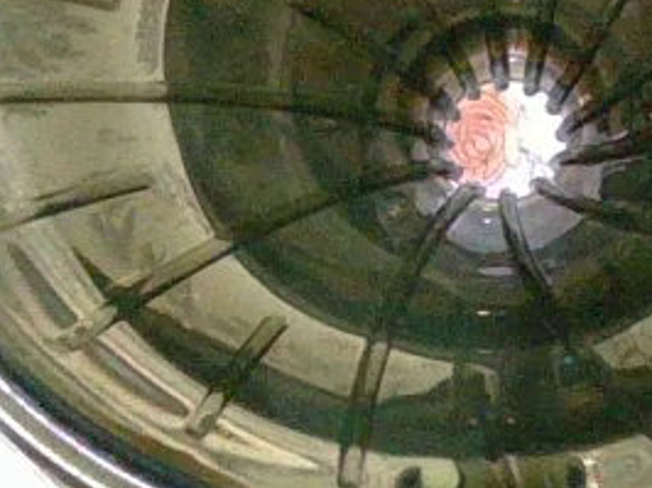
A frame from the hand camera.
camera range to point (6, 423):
0.07 metres
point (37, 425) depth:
0.07 metres
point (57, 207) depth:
0.10 metres
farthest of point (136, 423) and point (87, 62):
point (87, 62)
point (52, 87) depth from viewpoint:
0.10 metres
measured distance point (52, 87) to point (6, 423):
0.04 metres
